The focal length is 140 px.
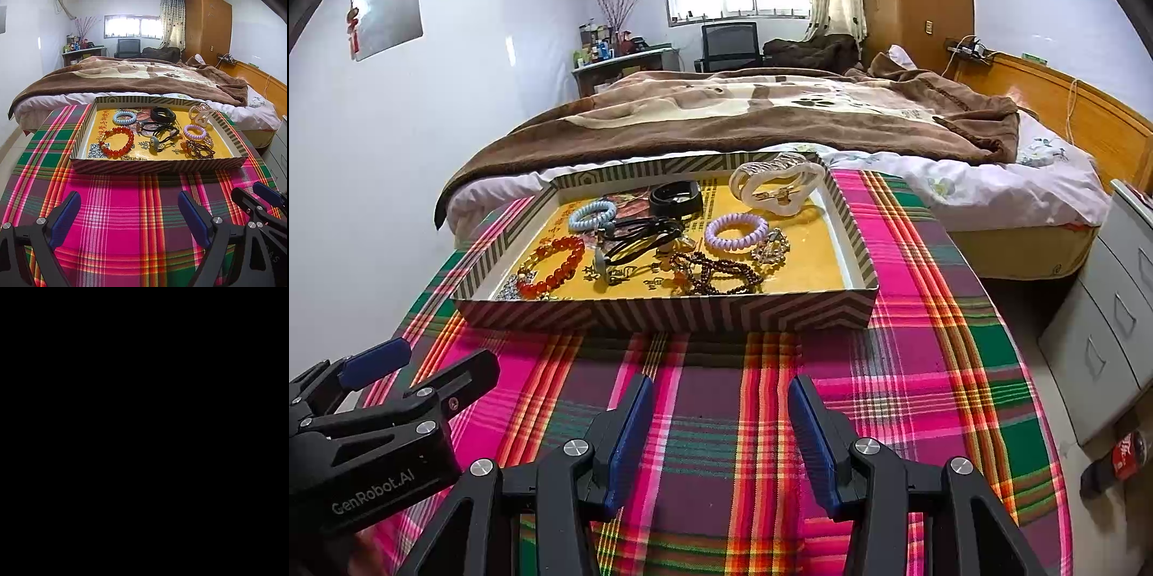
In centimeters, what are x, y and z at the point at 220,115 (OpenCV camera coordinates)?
(27.4, -10.2, 41.5)

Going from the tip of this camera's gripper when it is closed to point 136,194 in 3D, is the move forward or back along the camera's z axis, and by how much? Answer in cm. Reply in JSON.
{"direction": "forward", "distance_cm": 5.4}

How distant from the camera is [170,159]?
0.611 feet

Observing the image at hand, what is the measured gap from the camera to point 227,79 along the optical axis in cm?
114.2

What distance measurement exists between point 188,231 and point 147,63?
1.73 m

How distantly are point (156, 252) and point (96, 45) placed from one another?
2.96 metres

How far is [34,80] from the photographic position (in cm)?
115.6

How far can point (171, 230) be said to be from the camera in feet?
0.47

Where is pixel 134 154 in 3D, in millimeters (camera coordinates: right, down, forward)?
(-15, 19, 234)

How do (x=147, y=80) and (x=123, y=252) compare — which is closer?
(x=123, y=252)

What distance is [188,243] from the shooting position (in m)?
0.13

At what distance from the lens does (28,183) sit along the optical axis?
0.16m

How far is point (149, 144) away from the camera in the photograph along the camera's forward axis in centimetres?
25.6

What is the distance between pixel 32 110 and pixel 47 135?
41.7 cm

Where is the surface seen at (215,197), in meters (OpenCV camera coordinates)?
(0.118, 0.083, 0.183)

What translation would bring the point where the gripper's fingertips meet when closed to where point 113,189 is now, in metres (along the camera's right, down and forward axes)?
(-0.029, 0.020, 0.055)

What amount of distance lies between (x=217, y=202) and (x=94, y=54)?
8.743 feet

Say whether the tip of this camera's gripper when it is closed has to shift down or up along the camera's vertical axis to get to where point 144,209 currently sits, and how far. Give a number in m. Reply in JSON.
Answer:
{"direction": "down", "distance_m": 0.041}

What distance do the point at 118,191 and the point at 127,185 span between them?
15 millimetres

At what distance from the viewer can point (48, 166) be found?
0.20 meters

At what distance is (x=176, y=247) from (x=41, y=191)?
0.693ft

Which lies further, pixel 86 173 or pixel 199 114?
pixel 199 114

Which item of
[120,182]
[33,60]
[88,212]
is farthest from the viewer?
[33,60]

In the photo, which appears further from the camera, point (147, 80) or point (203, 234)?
point (147, 80)

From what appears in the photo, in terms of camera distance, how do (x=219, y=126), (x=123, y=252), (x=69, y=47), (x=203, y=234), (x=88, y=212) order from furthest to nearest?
(x=69, y=47)
(x=219, y=126)
(x=88, y=212)
(x=123, y=252)
(x=203, y=234)

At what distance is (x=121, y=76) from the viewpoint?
81.7 cm

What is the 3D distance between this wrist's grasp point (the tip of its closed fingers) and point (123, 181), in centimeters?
7.0
